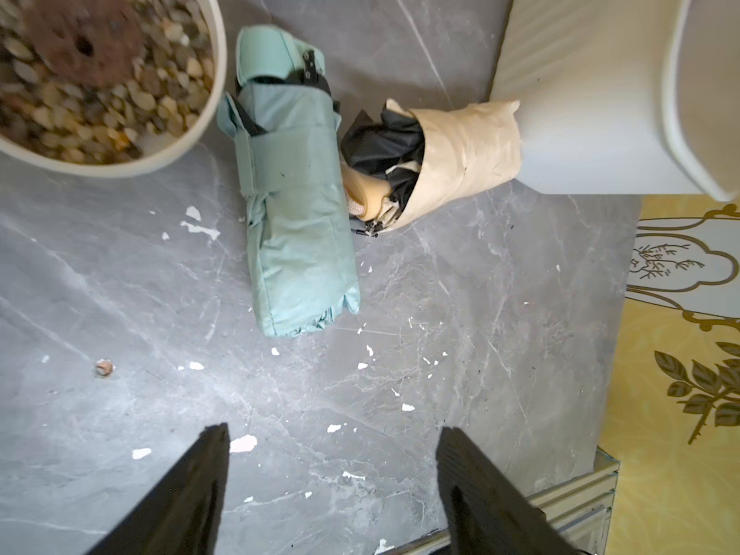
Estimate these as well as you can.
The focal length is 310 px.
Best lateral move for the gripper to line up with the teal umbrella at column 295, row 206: left.
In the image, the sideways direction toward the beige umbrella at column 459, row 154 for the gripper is right.
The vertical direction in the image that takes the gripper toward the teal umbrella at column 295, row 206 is up.
